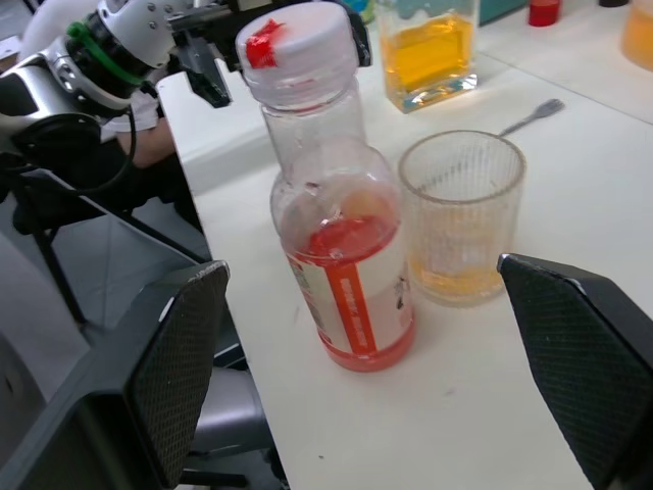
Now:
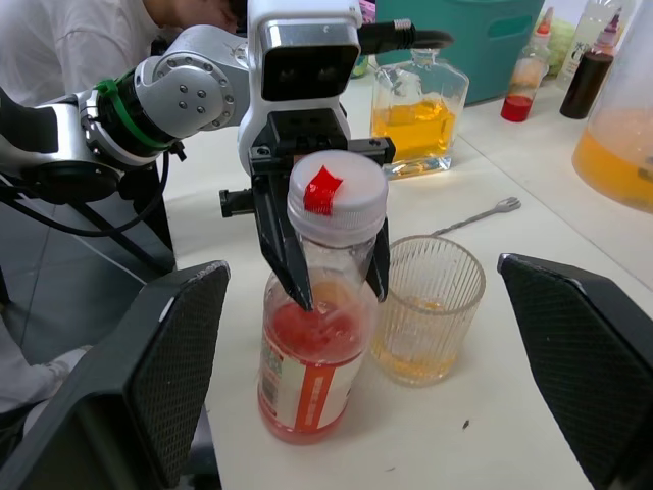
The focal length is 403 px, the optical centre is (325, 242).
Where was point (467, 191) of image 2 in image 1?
[499, 105]
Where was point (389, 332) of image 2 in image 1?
[426, 246]
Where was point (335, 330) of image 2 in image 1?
[349, 223]
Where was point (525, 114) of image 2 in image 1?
[556, 15]
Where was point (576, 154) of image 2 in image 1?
[624, 40]
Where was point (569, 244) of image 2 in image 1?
[629, 133]
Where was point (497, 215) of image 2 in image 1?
[537, 121]
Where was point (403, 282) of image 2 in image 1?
[433, 191]
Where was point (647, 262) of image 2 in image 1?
out of view
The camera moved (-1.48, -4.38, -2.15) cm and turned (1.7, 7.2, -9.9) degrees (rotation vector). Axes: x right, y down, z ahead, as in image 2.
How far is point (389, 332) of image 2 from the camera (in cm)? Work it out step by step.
Match in image 1: (426, 246)
Lens distortion: small
Without the rotation = (426, 246) rotated by (-1.7, -7.2, 9.9) degrees = (371, 270)
Disparity in y = 270 - 332 = -62 px
Pixels from centre = 270 - 242 = 28 px
Depth = (focal length × move down - pixels from centre × move ahead) / disparity = (403 × (-4.38) - 28 × (-2.15)) / (-62) = (-1765.14 - (-60.2)) / (-62) = -1704.94 / (-62) = 27.5 cm
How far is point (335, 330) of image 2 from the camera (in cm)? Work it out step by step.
Match in image 1: (349, 223)
Lens distortion: small
Without the rotation = (349, 223) rotated by (-1.7, -7.2, 9.9) degrees = (300, 235)
Disparity in y = 235 - 330 = -95 px
Pixels from centre = 235 - 242 = -7 px
Depth = (focal length × move down - pixels from centre × move ahead) / disparity = (403 × (-4.38) - (-7) × (-2.15)) / (-95) = (-1765.14 - 15.05) / (-95) = -1780.19 / (-95) = 18.7 cm
